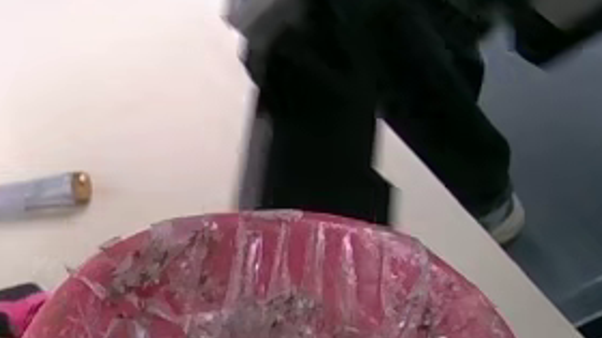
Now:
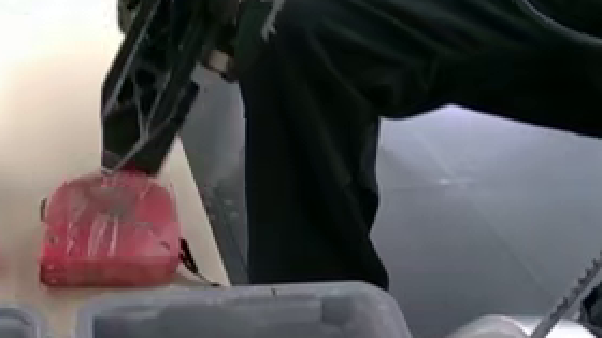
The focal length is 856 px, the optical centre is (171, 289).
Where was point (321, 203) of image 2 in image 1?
[429, 89]
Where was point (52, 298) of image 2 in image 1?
out of view
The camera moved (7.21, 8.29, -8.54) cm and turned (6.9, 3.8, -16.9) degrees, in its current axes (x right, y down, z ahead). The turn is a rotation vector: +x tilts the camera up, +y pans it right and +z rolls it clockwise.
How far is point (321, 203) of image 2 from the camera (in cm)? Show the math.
Match in image 1: (429, 89)
Lens distortion: small
Corrected for the turn = (429, 89) rotated by (-6.9, -3.8, 16.9) degrees = (396, 269)
Shift in x = 396 - 321 = 75 px
Pixels from centre = 396 - 171 = 225 px
Depth = (focal length * move right - pixels from centre * move ahead) / shift = (856 * 7.21 - 225 * (-8.54)) / 75 = (6171.76 - (-1921.5)) / 75 = 8093.26 / 75 = 107.9 cm
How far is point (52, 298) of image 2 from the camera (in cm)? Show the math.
Match in image 1: out of view, so can't triangulate
Estimated depth ≈ 33.1 cm
